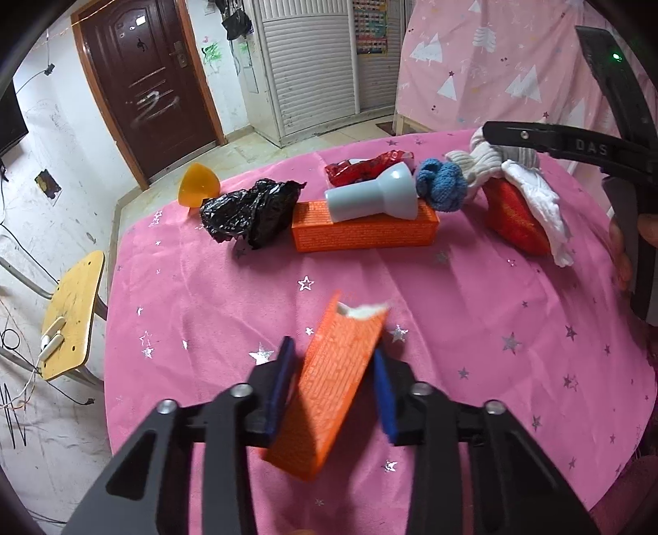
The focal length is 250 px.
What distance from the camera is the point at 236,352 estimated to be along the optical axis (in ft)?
0.427

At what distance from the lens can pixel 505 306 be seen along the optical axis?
0.132 meters

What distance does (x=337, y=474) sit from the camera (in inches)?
3.64

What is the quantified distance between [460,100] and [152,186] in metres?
2.419

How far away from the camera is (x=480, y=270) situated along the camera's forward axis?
0.484 feet

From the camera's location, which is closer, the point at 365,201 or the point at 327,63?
the point at 365,201

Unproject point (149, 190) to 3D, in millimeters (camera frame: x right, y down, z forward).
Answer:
(-1594, -792, 1692)

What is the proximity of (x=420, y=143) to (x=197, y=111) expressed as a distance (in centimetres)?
224.3

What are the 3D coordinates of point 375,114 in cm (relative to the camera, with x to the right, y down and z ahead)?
(41.2, -152.2, 193.3)

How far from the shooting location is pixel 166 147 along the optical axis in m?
1.648

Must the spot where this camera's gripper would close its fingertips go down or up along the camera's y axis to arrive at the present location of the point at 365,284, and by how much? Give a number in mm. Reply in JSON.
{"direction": "up", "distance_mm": 33}

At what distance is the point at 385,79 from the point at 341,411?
2524 millimetres

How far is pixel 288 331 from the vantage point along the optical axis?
0.445 ft

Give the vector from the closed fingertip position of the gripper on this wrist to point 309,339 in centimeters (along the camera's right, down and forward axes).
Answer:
(-1.1, -0.3, 0.2)

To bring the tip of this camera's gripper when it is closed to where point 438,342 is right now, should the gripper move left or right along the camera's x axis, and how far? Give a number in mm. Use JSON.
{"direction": "right", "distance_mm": 58}

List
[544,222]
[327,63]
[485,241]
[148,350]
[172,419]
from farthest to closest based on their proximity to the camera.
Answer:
1. [327,63]
2. [485,241]
3. [148,350]
4. [544,222]
5. [172,419]

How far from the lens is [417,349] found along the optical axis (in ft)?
0.406

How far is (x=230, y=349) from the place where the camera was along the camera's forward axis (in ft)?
0.431

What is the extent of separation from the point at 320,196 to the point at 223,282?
0.333 ft

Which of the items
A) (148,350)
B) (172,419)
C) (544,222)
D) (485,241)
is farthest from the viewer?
(485,241)

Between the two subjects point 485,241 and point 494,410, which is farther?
point 485,241

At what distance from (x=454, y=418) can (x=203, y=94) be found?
239.6 cm

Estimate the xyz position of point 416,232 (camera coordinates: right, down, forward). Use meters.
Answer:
(0.054, -0.030, 0.151)

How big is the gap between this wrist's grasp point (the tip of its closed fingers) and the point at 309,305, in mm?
27

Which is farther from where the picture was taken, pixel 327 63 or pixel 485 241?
pixel 327 63

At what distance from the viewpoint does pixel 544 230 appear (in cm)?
12.8

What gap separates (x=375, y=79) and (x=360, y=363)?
2411 millimetres
